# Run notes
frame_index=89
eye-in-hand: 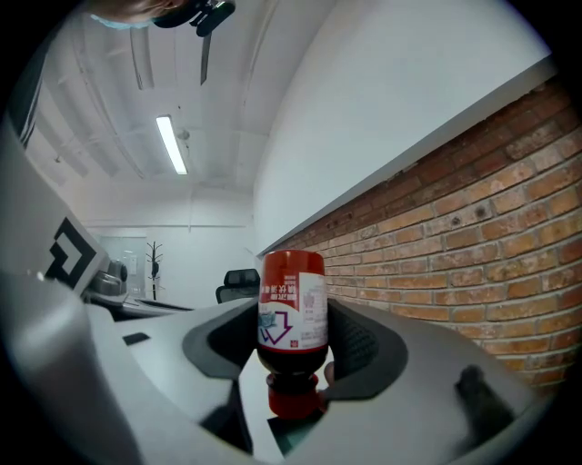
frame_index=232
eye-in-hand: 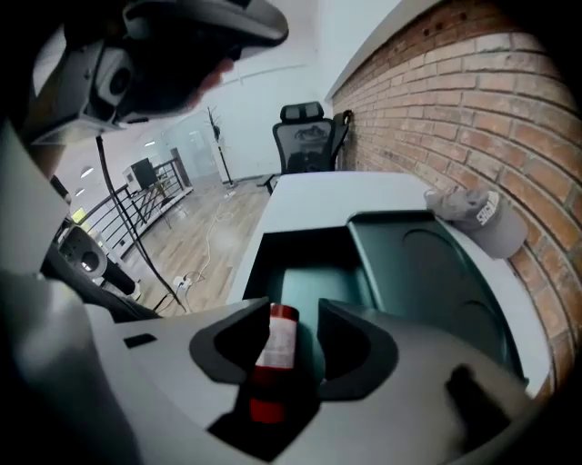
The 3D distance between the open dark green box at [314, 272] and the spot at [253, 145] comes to 3.21 m.
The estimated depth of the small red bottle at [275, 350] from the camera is 0.10 m.
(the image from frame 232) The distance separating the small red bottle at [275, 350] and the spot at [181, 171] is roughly 4.60 m.
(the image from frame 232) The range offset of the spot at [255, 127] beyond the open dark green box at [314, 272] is 2.13 m.
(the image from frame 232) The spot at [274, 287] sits 0.19 m from the camera.
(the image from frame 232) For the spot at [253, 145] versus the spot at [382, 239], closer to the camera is the spot at [382, 239].
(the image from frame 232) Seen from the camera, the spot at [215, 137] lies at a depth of 2.36 m.
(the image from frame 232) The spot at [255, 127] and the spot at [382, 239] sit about 3.20 m from each other.
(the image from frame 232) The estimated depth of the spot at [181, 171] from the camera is 2.96 m.
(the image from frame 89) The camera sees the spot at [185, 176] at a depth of 2.54 m.
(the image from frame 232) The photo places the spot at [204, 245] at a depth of 1.48 m.
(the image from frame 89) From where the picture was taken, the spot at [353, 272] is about 0.68 m away.
